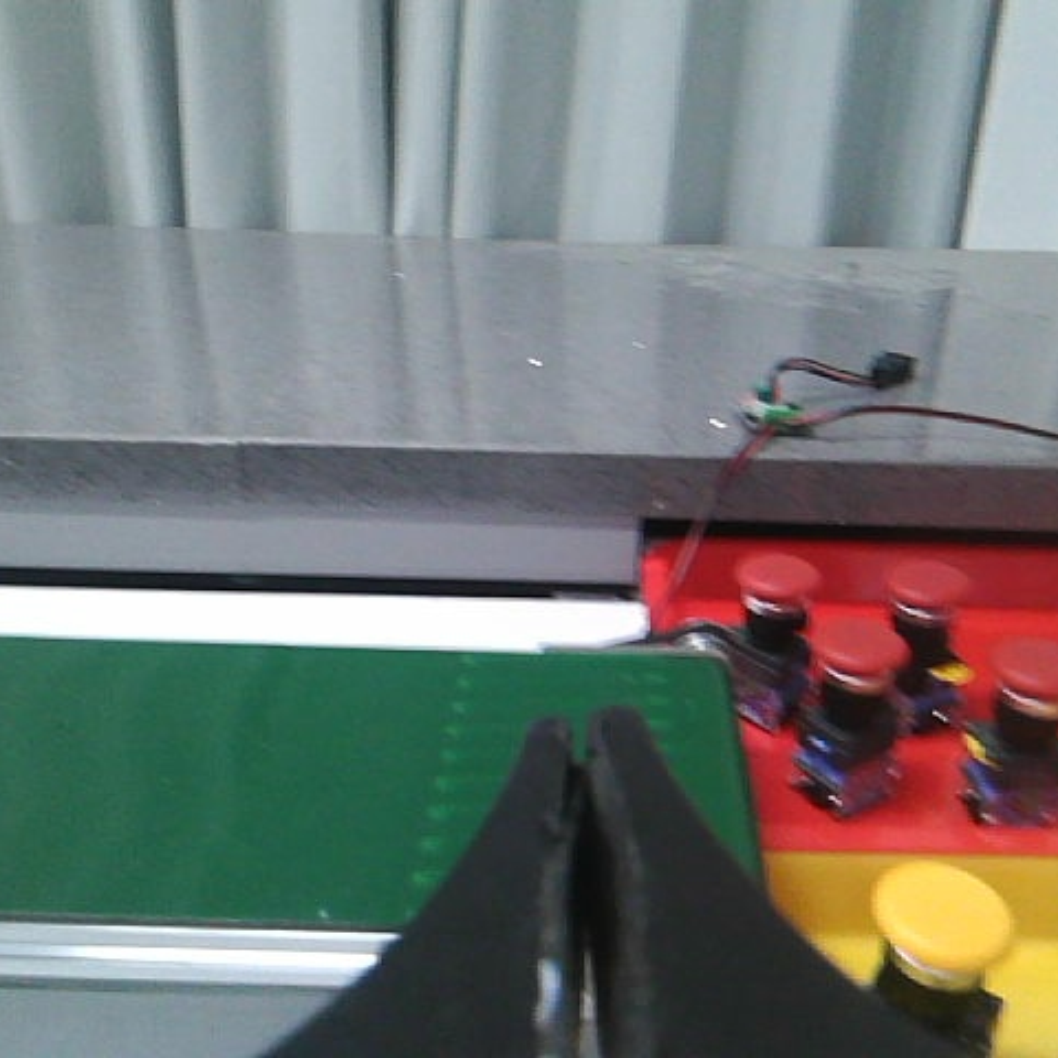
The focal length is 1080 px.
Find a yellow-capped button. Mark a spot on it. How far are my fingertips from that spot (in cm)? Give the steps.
Where the fingertips would meet: pixel (599, 801), depth ≈ 11.7 cm
Yellow-capped button: pixel (944, 920), depth ≈ 30.1 cm
Ahead = object depth - fingertip depth = 30.1 - 11.7 = 18.4 cm
Right of the fingertips ≈ 10.0 cm
Down from the fingertips ≈ 8.3 cm
Straight-line distance = √(ahead² + right² + down²) = √(18.4² + 10.0² + 8.3²) = 22.5 cm
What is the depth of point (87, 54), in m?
1.146
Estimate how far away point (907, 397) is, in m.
0.667
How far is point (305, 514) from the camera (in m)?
0.612
